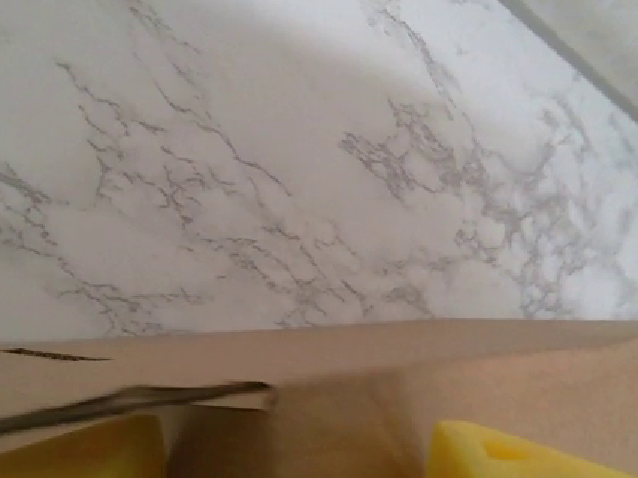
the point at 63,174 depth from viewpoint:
21.8 centimeters
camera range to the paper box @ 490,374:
11.2 centimeters
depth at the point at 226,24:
28.0 centimeters
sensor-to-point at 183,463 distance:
8.7 centimeters
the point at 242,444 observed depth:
7.8 centimeters
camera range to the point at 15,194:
20.5 centimeters
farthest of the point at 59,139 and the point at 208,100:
the point at 208,100
